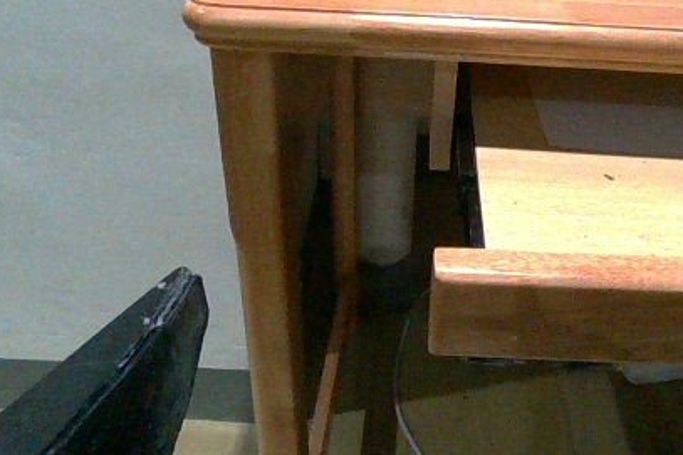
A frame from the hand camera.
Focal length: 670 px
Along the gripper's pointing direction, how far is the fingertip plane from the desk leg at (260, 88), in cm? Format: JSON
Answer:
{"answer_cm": 28.9}
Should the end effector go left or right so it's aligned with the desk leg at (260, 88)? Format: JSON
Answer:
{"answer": "left"}
